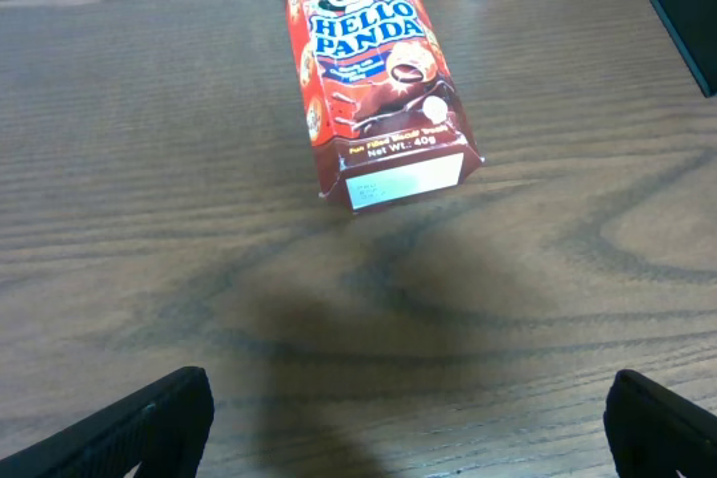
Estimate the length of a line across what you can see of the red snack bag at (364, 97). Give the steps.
Physical size ≈ 7.0 cm
Opposite edges: (305, 109), (450, 80)
Size in pixels = √((450 − 305)² + (109 − 80)²) = 148 px
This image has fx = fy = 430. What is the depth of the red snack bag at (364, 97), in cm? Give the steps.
Distance from the camera = focal length × physical size / size in pixels = 430 × 7.0 / 148 = 20.3 cm
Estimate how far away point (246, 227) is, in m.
0.217
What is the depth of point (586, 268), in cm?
21.5
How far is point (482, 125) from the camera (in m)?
0.244
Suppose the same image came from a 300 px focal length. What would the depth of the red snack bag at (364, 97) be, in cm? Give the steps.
Distance from the camera = focal length × physical size / size in pixels = 300 × 7.0 / 148 = 14.2 cm
